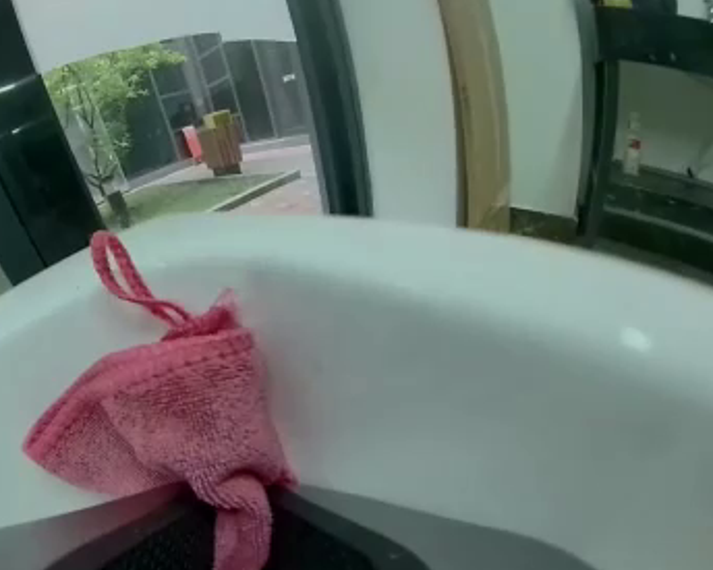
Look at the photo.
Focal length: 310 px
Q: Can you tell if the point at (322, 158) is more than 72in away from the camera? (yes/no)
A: No.
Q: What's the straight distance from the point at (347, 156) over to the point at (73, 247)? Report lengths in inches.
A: 27.7in.
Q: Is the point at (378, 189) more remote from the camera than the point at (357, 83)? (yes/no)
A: Yes.
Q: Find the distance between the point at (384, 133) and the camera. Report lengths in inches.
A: 31.9in.
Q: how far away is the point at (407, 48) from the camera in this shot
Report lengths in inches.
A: 26.5in.
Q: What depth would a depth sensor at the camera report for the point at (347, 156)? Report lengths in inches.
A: 33.6in.
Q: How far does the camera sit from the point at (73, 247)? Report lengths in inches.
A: 13.8in.
